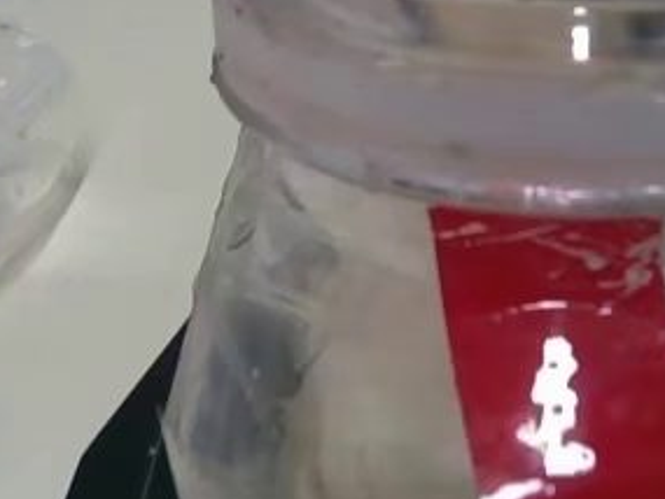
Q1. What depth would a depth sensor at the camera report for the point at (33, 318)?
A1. 0.295 m

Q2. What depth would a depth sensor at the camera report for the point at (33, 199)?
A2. 0.331 m

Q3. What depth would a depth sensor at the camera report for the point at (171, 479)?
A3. 0.067 m

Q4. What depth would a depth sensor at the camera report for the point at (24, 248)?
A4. 0.327 m

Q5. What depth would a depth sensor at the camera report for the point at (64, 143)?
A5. 0.385 m

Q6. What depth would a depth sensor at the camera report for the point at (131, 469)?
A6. 0.067 m

